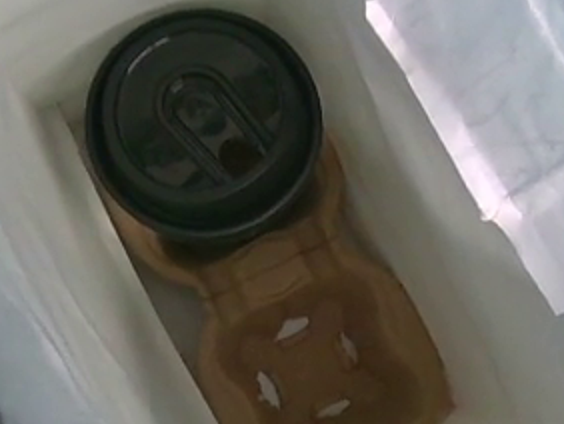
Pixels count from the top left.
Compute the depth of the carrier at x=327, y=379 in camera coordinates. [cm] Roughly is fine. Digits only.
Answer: 40
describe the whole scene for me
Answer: A takeout cup with a black lid sits in one end of a brown cardboard drink carrier. The other slot of the carrier is empty, with a few openings showing in its base. Pale walls that look like a white paper bag surround it all.
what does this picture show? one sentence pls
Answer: It shows a black-lidded takeout cup in a brown two-slot cardboard carrier, seen from above inside what looks like a white paper bag.
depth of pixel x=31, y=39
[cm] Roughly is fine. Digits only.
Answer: 29
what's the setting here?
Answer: The inside of a white container that looks like an open paper bag.
